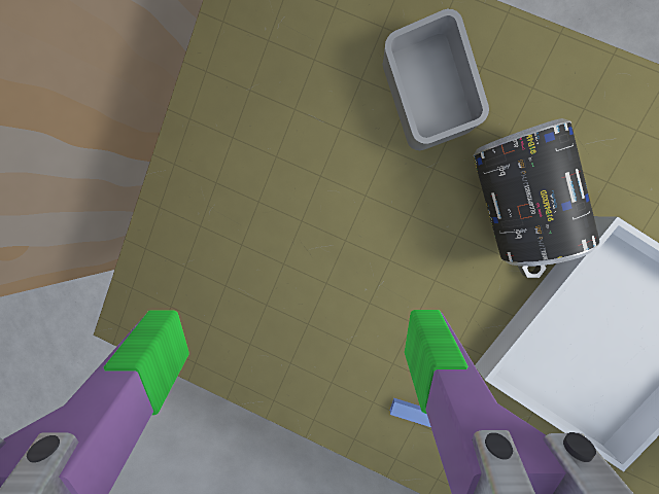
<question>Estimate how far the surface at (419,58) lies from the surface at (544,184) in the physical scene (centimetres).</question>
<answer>16.9 cm</answer>
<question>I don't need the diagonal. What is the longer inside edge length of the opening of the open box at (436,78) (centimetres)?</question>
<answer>9.3 cm</answer>
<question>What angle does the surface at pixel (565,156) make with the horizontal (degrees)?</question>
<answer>20 deg</answer>
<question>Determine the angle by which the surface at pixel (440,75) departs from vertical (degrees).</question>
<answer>90 deg</answer>
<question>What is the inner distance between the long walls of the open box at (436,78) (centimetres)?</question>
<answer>5.9 cm</answer>
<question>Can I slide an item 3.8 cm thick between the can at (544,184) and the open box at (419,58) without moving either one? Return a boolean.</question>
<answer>false</answer>
